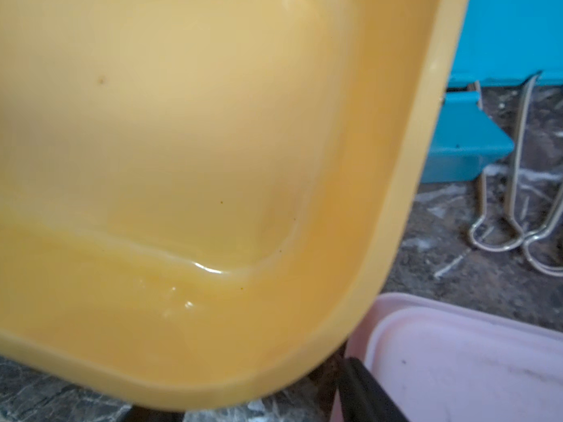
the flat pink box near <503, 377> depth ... 9 cm
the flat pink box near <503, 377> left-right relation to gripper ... right
